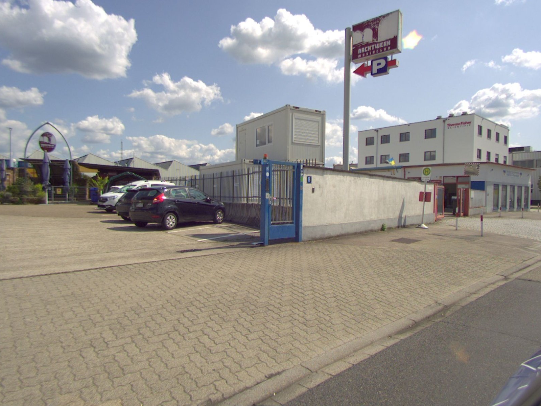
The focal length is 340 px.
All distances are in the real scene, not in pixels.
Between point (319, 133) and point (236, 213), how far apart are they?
21.0ft

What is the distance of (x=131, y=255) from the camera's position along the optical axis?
6772mm

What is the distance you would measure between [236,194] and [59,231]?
298 inches

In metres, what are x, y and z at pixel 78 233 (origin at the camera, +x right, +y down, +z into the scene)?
(-5.62, 0.87, 9.72)

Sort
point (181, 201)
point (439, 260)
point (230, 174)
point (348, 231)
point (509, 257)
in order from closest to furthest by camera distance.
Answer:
point (439, 260)
point (509, 257)
point (348, 231)
point (181, 201)
point (230, 174)

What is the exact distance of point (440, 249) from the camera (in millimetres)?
9098

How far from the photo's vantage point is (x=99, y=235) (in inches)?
370

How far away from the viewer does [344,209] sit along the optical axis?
34.6 ft

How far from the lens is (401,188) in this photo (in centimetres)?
1428

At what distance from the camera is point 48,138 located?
109 feet

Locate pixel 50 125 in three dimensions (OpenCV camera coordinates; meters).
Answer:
(-22.08, -7.52, 33.18)

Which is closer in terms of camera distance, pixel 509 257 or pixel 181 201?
pixel 509 257

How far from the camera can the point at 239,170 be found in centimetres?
1570

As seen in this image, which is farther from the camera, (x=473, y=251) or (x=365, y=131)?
(x=365, y=131)

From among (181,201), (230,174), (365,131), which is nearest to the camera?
(181,201)

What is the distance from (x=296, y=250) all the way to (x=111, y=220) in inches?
389

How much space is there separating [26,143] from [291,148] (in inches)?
1187

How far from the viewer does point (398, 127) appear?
60.7 m

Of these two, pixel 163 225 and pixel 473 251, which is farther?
pixel 163 225

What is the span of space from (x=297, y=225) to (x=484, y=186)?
97.8 ft

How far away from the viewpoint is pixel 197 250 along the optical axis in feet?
25.0

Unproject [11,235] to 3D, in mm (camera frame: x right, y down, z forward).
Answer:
(-7005, 857, 8918)

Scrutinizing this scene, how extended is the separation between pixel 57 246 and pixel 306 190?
20.3 feet
